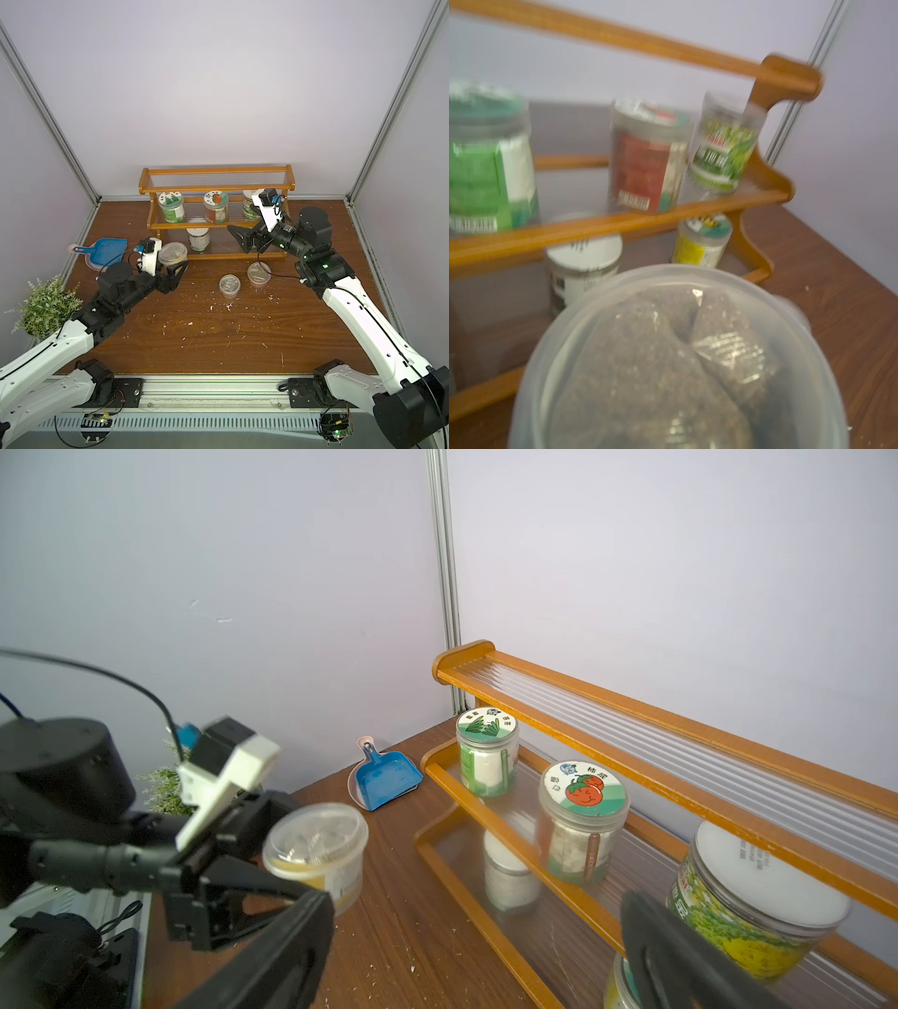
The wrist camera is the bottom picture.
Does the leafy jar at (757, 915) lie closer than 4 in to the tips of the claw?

Nope

